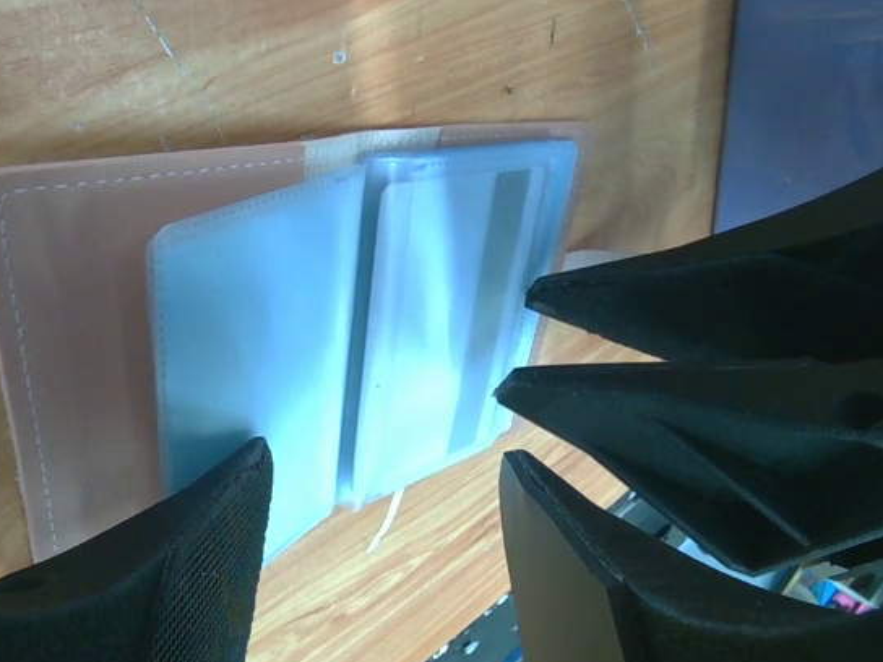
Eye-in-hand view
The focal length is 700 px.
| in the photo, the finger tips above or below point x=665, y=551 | Above |
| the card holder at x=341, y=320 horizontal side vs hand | Left |
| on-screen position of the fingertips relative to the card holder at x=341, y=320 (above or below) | Below |
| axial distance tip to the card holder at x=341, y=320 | 1.2in |
